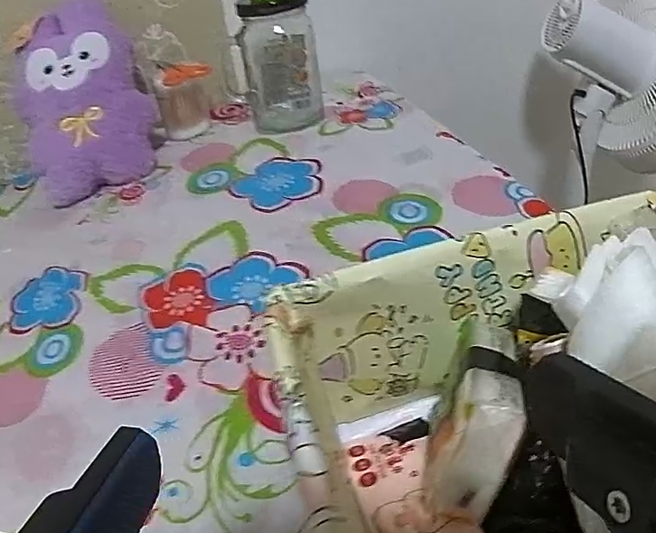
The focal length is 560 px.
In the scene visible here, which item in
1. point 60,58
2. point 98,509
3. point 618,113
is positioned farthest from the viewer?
point 618,113

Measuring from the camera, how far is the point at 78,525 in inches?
3.15

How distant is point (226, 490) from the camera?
0.256 metres

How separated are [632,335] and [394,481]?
0.119 metres

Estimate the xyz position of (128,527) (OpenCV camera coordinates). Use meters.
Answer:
(-0.039, 0.050, 0.095)

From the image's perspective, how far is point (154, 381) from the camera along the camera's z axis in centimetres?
32.0

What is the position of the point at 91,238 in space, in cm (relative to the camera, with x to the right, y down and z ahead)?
(-20.9, -2.6, 46.0)

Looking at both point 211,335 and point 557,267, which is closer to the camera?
point 557,267

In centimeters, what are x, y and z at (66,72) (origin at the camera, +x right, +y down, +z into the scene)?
(-26.3, -19.2, 48.7)

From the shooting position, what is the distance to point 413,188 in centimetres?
44.9

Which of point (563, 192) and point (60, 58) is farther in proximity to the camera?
point (563, 192)

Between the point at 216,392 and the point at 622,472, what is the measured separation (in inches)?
10.43

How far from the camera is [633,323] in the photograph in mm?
151

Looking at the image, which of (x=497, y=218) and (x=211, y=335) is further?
(x=497, y=218)

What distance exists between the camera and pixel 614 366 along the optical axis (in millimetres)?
153

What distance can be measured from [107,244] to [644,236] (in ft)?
1.332

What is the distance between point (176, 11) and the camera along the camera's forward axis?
0.584 meters

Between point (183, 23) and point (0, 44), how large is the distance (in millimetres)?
222

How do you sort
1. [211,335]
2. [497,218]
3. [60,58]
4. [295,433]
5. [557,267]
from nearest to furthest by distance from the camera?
1. [295,433]
2. [557,267]
3. [211,335]
4. [497,218]
5. [60,58]

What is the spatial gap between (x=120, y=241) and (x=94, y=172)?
110 millimetres

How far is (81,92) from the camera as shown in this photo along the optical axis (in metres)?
0.489

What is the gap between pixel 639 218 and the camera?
0.233m

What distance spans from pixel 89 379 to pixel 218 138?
12.85 inches
